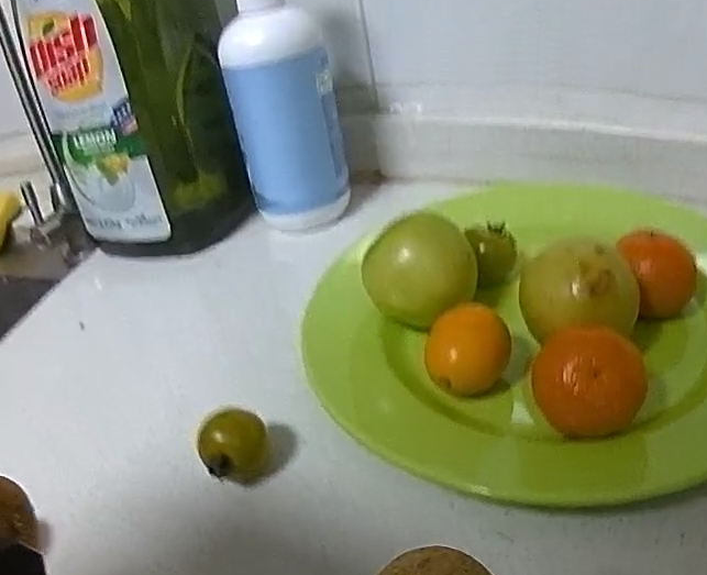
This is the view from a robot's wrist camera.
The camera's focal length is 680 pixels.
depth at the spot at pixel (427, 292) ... 282 mm.
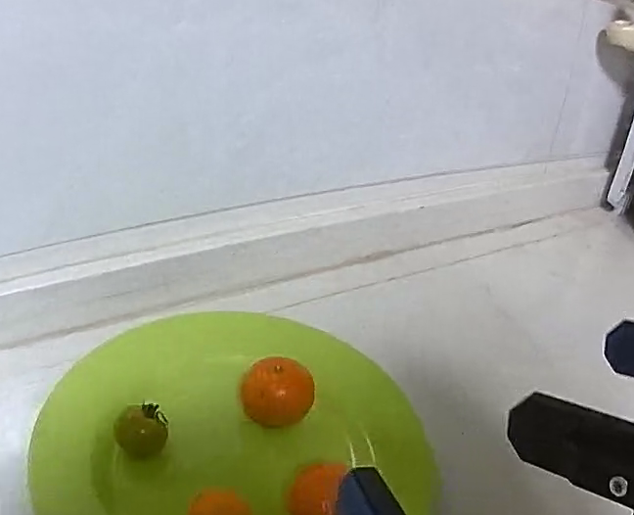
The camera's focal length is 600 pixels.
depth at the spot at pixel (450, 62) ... 465 mm.
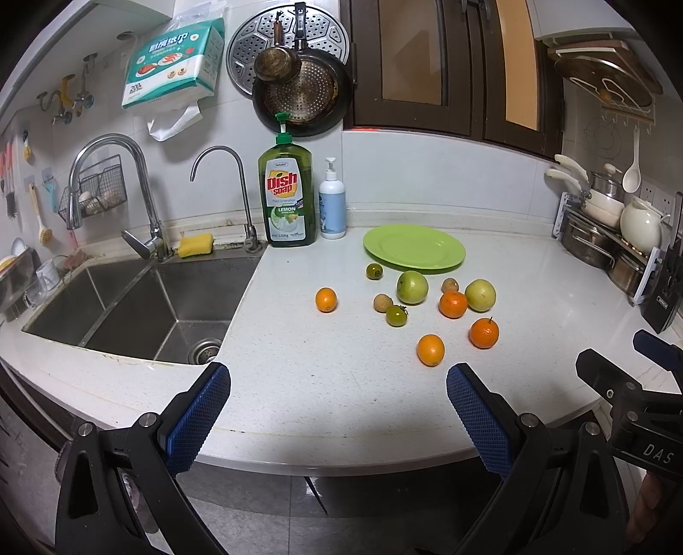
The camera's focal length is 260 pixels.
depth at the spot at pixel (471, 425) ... 80 mm.
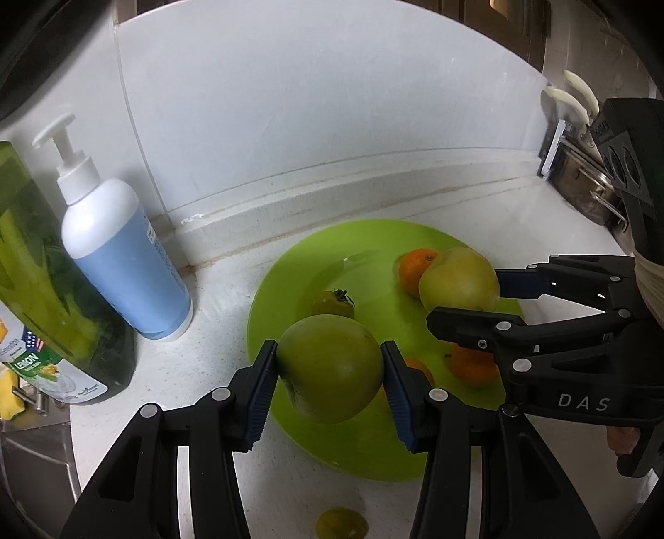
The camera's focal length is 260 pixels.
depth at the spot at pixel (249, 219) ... 229 mm.
